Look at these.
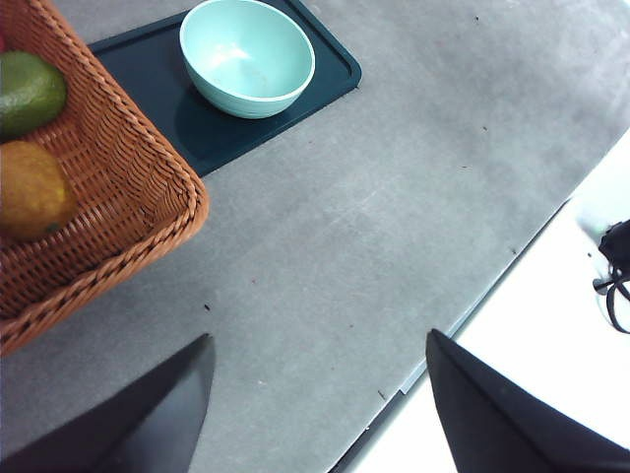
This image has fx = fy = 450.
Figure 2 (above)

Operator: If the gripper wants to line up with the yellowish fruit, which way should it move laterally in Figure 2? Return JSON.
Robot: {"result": "left"}
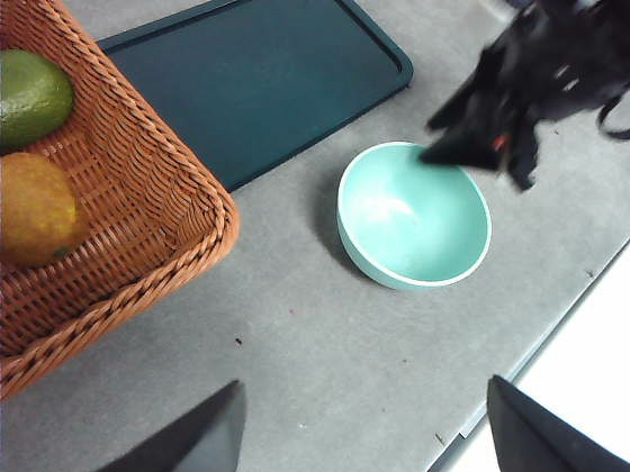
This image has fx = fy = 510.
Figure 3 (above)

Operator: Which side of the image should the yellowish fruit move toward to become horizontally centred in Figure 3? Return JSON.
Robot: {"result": "right"}
